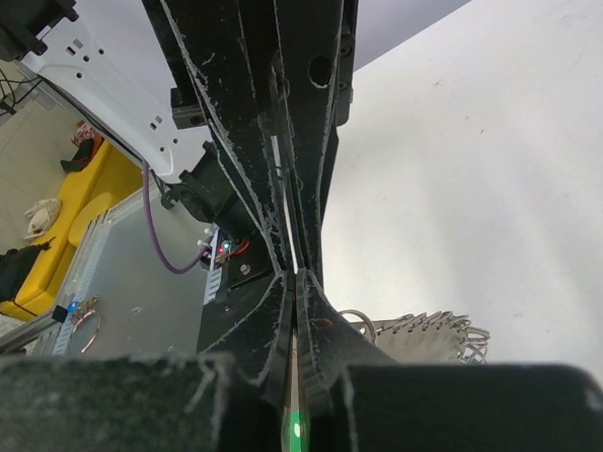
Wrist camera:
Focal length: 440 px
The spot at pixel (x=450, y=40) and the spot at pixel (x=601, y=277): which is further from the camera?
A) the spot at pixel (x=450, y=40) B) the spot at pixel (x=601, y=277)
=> A
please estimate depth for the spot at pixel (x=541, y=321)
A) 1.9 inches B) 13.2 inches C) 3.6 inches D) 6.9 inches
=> B
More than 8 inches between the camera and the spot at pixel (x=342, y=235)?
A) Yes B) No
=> A
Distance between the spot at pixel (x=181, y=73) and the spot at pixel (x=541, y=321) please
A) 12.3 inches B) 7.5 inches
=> A
